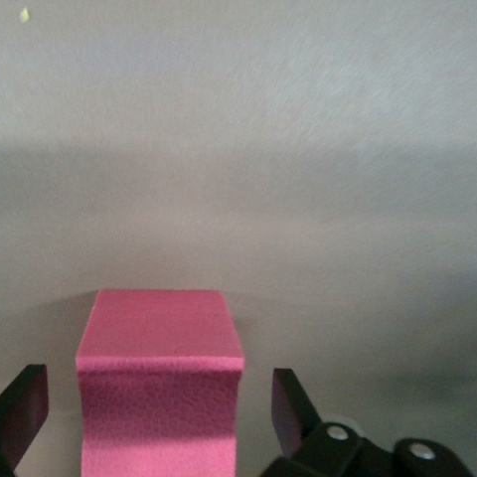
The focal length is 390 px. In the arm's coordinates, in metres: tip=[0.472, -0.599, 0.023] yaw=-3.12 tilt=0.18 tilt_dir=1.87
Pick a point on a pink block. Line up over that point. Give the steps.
Pink block: pixel (160, 357)
Going straight down, the gripper lands at: (160, 388)
Gap right in the picture: about 0.001 m
Gap up in the picture: about 0.029 m
Picture right, in the arm's axes = (cos(yaw), sin(yaw)) = (cos(-3.12), sin(-3.12)) = (-1.000, -0.022)
Picture up, in the arm's axes = (-sin(yaw), cos(yaw)) = (0.022, -1.000)
Move = gap right * picture right + gap up * picture up = 0.001 * (-1.000, -0.022) + 0.029 * (0.022, -1.000) = (0.000, -0.029) m
Target = tip + move = (0.472, -0.599) + (0.000, -0.029) = (0.472, -0.628) m
Length of the move = sqrt(0.000^2 + (-0.029)^2) = 0.029 m
Lined up to begin with (within 0.02 m)? 0.029 >= 0.02, so no
